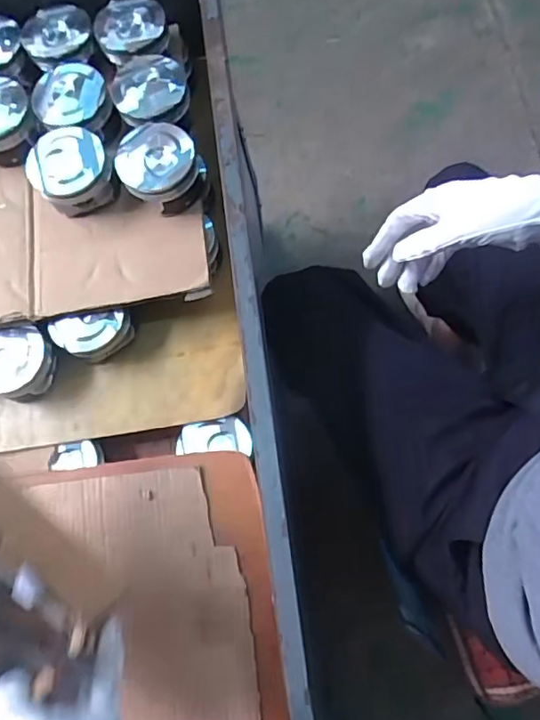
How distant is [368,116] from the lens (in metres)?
1.271

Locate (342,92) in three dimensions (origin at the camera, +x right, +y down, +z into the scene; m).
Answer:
(0.176, -0.643, 1.286)

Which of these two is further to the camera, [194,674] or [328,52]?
[328,52]

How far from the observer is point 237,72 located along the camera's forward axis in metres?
1.270

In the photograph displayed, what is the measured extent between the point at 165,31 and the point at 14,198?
0.269 meters

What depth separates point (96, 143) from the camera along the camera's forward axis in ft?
1.997

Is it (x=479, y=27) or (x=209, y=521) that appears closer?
(x=209, y=521)

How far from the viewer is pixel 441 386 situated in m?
0.579

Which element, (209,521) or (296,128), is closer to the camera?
(209,521)

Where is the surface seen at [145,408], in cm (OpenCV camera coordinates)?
(-14.4, 5.5, 63.4)

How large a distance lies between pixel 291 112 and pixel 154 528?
104.1 cm

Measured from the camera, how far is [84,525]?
61.4 centimetres

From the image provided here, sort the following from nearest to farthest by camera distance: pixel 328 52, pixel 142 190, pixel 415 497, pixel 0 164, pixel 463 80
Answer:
pixel 415 497 < pixel 142 190 < pixel 0 164 < pixel 463 80 < pixel 328 52

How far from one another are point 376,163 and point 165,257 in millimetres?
806

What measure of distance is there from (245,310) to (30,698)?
0.327m

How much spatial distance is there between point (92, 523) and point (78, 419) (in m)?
0.119

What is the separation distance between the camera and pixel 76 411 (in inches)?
25.47

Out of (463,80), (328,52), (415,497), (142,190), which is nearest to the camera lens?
(415,497)

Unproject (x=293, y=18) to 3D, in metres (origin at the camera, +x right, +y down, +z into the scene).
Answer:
(0.059, -0.857, 1.346)

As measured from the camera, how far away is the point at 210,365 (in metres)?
0.640

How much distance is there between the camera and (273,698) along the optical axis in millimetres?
553

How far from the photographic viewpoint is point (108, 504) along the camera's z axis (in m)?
0.610

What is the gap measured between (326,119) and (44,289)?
91.5cm
